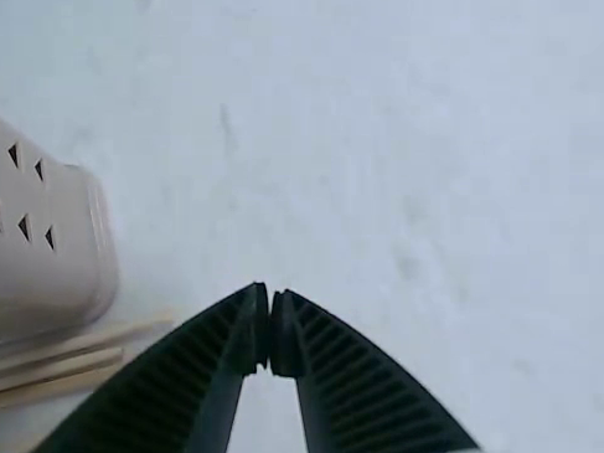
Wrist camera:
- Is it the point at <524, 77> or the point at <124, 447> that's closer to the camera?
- the point at <124, 447>
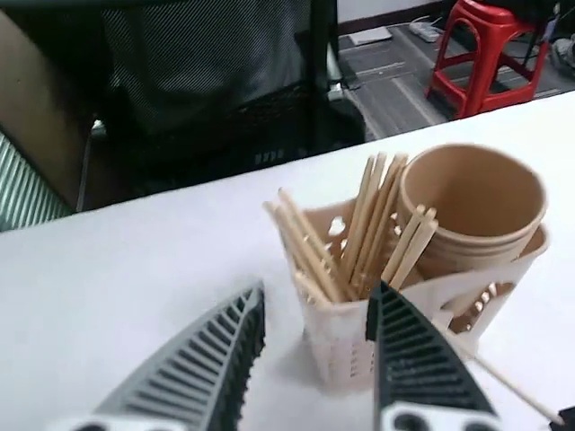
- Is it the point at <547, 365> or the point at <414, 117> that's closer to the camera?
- the point at <547, 365>
